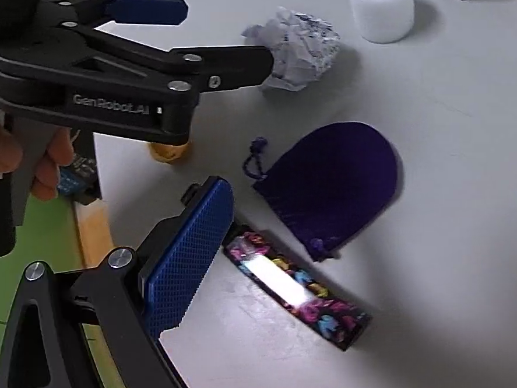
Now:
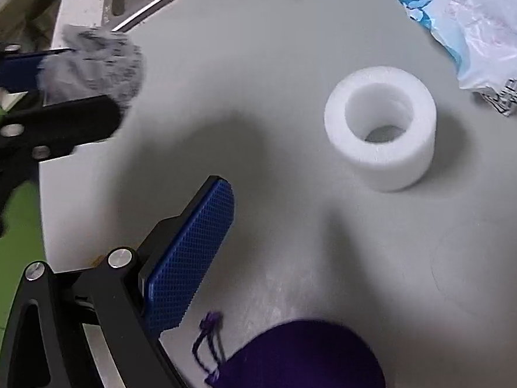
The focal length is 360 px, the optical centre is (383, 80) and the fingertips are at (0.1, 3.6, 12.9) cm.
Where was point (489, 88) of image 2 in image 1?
out of view
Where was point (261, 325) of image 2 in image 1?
[300, 137]
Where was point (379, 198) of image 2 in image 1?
[379, 46]
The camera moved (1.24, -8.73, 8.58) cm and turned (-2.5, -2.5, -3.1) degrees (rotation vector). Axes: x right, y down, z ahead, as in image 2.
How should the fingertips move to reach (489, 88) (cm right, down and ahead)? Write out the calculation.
In image 1: out of view, so can't triangulate
Depth ~ 15.9 cm
Right of the camera = (x - centre x) * depth / focal length = (489 - 383) * 15.9 / 360 = 4.7 cm
Down from the camera = (y - centre y) * depth / focal length = (88 - 80) * 15.9 / 360 = 0.4 cm
Offset = (right, down, depth) - fingertips = (4.7, 0.4, 15.9) - (0.1, 3.6, 12.9) = (4.6, -3.2, 3.0) cm
If I closed now, would that point be between the fingertips? no
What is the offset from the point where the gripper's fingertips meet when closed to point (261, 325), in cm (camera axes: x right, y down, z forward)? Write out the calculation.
In image 1: (300, 137)
Lens distortion: too large to triangulate
Depth ~ 12.9 cm
Right of the camera ~ -5.5 cm
Down from the camera ~ 11.1 cm
Offset = (right, down, depth) - fingertips = (-5.5, 11.1, 12.9) - (0.1, 3.6, 12.9) = (-5.6, 7.5, 0.0) cm
If I closed now, would that point be between the fingertips? no
